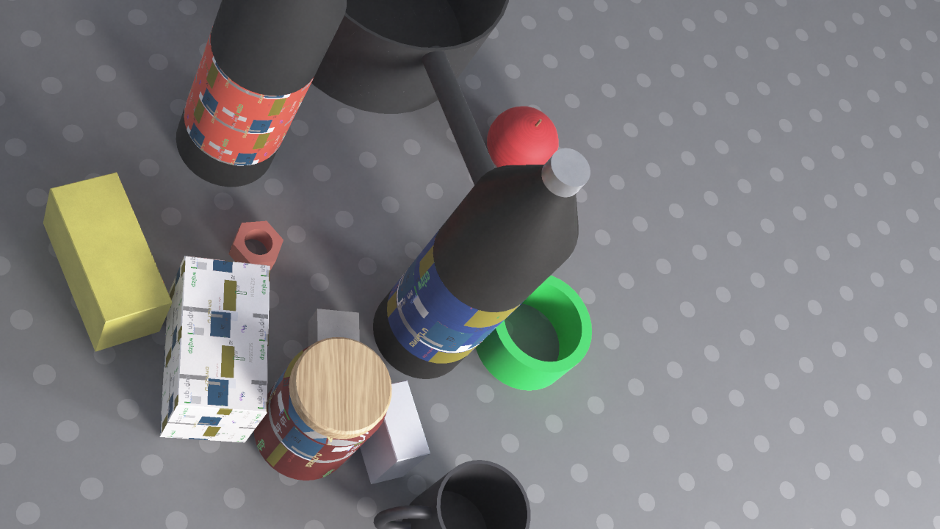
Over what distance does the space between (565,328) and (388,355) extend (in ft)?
0.571

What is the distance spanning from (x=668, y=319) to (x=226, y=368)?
1.535 feet

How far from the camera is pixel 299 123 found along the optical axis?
1.181m

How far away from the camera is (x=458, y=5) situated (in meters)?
1.290

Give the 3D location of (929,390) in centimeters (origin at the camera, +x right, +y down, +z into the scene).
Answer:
(47.9, 13.1, 133.2)

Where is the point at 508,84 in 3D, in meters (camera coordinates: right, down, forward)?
(0.039, -0.183, 1.293)

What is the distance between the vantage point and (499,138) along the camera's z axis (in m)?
1.203

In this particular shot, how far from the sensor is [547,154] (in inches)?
47.51

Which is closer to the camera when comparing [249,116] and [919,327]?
[249,116]

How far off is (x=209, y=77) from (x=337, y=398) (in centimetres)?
27.8

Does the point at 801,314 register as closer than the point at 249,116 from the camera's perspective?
No

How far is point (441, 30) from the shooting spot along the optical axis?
50.58 inches

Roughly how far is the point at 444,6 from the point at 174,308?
18.07 inches

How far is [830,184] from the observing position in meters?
1.404

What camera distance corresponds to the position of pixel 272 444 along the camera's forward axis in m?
1.001

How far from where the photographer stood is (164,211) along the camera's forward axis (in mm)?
1094

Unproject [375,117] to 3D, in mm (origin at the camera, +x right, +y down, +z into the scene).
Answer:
(-90, -140, 1216)

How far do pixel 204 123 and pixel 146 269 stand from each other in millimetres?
138

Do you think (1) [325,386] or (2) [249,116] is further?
(2) [249,116]

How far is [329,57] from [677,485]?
1.653ft

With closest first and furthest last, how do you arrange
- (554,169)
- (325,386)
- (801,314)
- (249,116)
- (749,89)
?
(554,169) → (325,386) → (249,116) → (801,314) → (749,89)

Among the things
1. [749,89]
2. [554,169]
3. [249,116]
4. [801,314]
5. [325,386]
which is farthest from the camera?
[749,89]

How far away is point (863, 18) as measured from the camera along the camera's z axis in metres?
1.540
